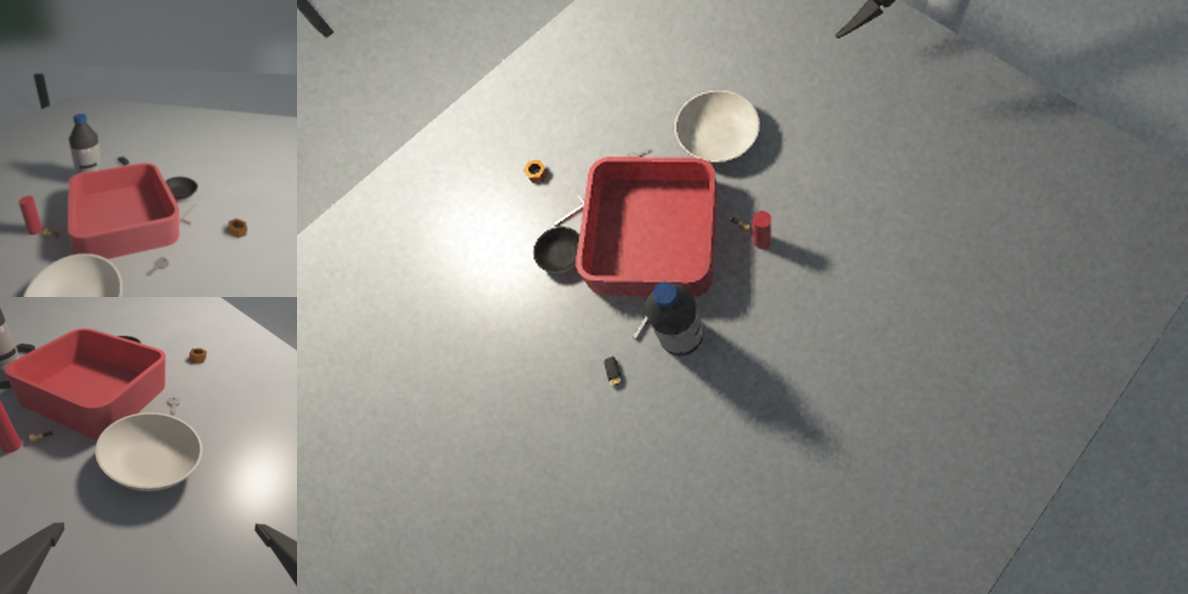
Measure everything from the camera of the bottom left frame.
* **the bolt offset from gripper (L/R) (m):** 0.167 left
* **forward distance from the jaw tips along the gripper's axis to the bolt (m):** 0.289
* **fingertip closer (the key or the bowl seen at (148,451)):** bowl
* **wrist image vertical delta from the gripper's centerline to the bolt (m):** 0.001 up
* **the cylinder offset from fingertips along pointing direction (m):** 0.248
